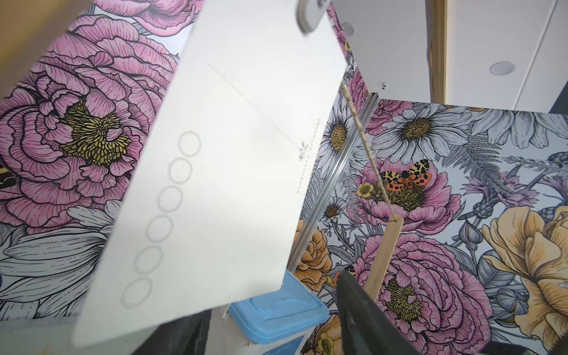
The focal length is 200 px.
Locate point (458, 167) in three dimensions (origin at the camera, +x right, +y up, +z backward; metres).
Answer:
(0.581, 0.013, -0.640)

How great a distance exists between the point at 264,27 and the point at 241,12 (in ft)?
0.042

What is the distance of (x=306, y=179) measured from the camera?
129mm

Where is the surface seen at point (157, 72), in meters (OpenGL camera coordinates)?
(-0.223, 0.171, -0.368)

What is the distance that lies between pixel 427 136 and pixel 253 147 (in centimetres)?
85.8

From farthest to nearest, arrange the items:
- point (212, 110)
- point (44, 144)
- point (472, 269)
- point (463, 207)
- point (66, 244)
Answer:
point (463, 207), point (472, 269), point (66, 244), point (44, 144), point (212, 110)

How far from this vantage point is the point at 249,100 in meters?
0.086

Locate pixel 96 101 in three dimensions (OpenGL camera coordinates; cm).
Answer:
(-29.6, 10.8, -32.6)

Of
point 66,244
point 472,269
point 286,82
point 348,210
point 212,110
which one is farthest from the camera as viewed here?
point 348,210

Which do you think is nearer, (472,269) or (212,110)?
(212,110)

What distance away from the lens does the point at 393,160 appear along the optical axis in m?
0.766

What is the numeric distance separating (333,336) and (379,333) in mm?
779

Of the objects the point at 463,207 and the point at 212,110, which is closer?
the point at 212,110

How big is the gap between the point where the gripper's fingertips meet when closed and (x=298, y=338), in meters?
0.494

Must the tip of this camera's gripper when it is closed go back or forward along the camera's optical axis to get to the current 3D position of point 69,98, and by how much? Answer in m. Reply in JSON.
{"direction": "forward", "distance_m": 0.209}

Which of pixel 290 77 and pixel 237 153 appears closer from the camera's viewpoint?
pixel 237 153

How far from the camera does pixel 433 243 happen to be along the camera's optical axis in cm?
60.7

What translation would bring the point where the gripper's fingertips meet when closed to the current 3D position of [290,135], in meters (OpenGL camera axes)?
(0.006, 0.069, -0.009)

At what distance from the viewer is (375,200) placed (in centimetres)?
75.0

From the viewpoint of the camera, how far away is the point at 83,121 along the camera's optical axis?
1.057 feet

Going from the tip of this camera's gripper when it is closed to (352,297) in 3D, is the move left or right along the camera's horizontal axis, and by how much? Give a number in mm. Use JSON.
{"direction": "right", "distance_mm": 30}

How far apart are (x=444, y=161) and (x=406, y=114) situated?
23.6 centimetres

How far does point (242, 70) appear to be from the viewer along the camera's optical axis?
0.270 feet

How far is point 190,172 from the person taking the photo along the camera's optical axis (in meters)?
0.061

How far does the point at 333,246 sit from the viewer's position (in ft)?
2.548

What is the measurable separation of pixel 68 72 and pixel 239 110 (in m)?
0.382

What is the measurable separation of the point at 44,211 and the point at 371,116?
3.344ft
